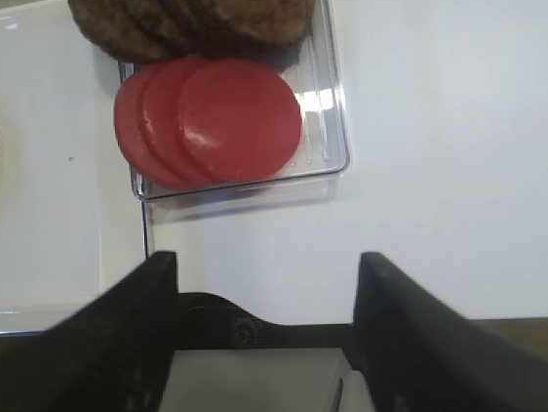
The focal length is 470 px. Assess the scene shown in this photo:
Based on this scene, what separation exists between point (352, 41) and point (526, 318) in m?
0.203

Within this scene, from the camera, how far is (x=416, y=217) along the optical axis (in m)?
0.304

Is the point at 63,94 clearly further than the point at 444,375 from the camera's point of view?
Yes

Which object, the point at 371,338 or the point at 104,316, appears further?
the point at 371,338

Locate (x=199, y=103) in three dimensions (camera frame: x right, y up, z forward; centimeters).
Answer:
(-4.5, 6.2, 28.5)

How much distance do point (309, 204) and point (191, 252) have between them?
3.51 inches

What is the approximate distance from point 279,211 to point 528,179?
154 millimetres

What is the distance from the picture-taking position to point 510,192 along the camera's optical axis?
0.294m

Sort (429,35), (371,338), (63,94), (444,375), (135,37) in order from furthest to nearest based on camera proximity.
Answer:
(63,94)
(429,35)
(135,37)
(371,338)
(444,375)

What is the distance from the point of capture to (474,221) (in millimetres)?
297

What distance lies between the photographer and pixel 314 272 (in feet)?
1.037

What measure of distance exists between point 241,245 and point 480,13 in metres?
0.214

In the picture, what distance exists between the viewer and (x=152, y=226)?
0.338 meters

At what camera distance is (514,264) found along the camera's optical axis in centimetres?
29.3

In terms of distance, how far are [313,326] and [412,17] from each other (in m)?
0.212

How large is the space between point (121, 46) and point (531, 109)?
0.250 meters

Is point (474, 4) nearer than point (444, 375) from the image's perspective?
No

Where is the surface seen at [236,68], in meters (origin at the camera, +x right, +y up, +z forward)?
(-0.023, 0.086, 0.295)

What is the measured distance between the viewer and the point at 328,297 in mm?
314

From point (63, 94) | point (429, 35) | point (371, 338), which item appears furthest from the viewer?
point (63, 94)

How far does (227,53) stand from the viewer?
29.5 centimetres

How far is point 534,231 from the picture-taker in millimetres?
291

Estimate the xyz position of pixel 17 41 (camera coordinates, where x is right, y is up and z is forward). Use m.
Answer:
(-0.197, 0.126, 0.362)
